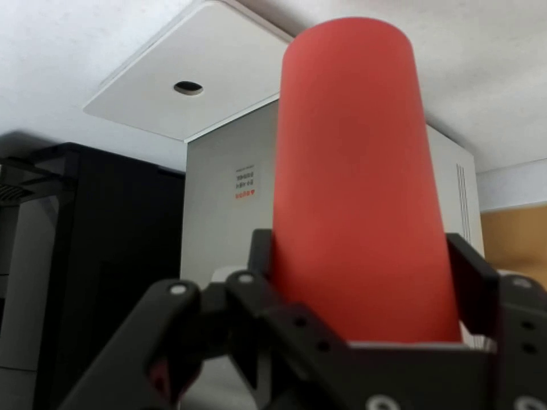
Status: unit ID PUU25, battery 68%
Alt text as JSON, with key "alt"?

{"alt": "A black gripper around a red tapered object, with pale and black boxy items behind it"}

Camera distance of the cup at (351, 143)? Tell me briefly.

5.9 in.

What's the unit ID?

The unit ID is PUU25.

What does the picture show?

A black gripper is around a red, cup-like tapered object in front of a grey and white boxy item with small printed text, with a glossy black object to the left.

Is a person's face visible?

No, there is no face in view.

